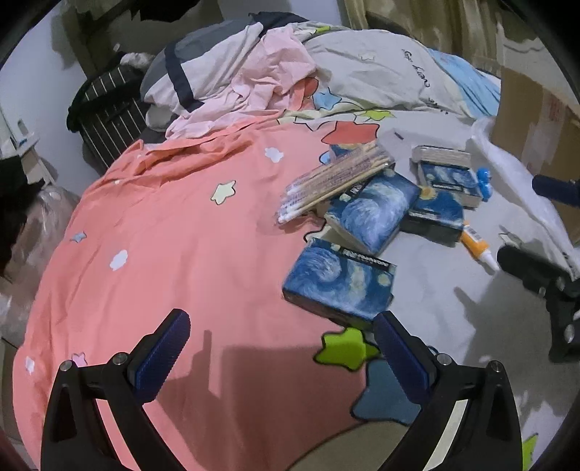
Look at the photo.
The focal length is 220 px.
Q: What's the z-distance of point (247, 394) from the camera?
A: 0.117 meters
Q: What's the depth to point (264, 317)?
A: 0.146 meters
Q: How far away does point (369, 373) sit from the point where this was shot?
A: 0.112 meters
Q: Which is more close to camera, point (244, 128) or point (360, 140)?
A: Point (360, 140)
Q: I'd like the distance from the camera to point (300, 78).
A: 0.326 meters
